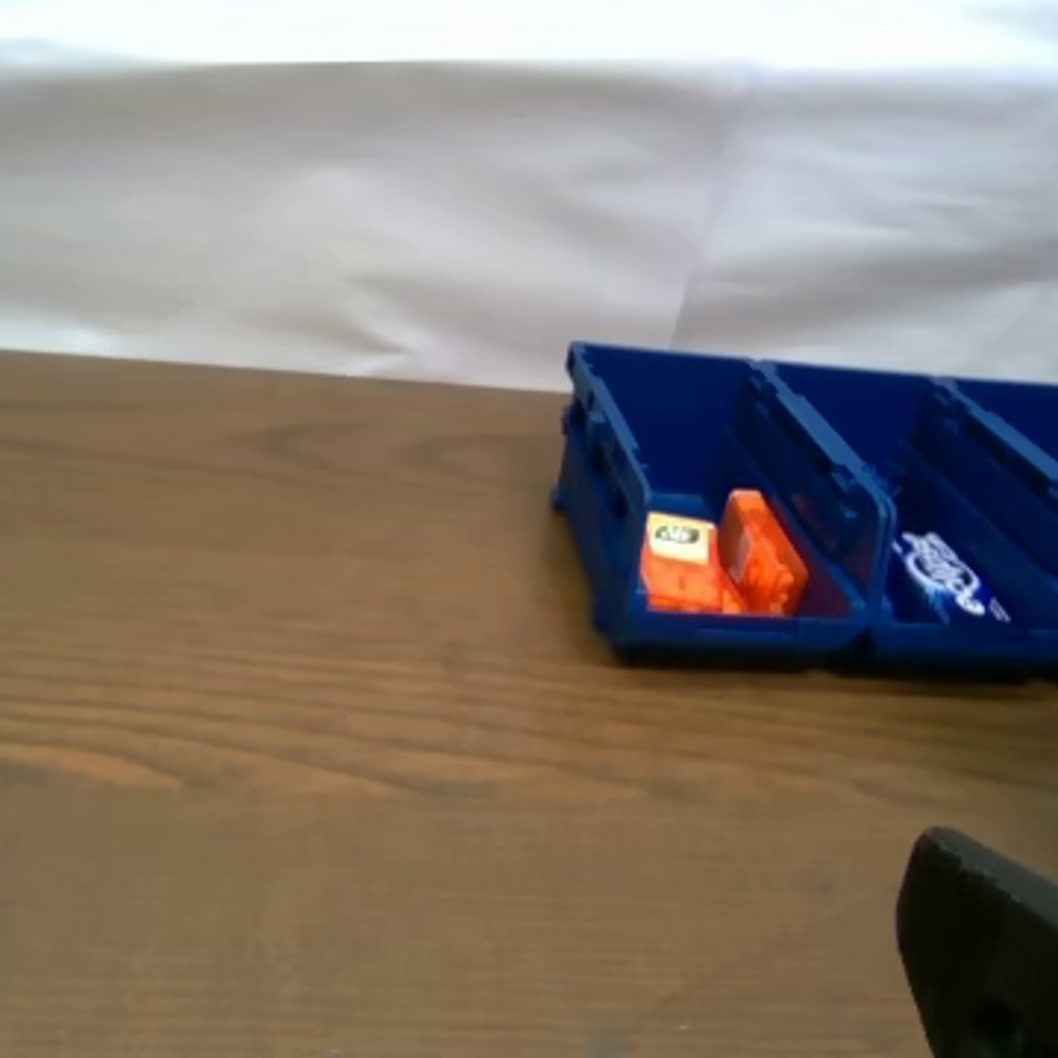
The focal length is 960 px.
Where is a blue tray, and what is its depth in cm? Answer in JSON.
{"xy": [836, 451], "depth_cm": 39.8}
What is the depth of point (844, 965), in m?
0.283
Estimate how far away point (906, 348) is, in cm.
61.0
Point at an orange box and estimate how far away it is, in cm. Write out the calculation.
Location: (765, 562)
Endpoints: (726, 503), (791, 614)
Size in pixels = √((791 − 726)² + (614 − 503)²) = 129 px
Physical size ≈ 5.6 cm
Depth = focal length × physical size / size in pixels = 960 × 5.6 / 129 = 41.7 cm
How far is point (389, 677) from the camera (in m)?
0.369
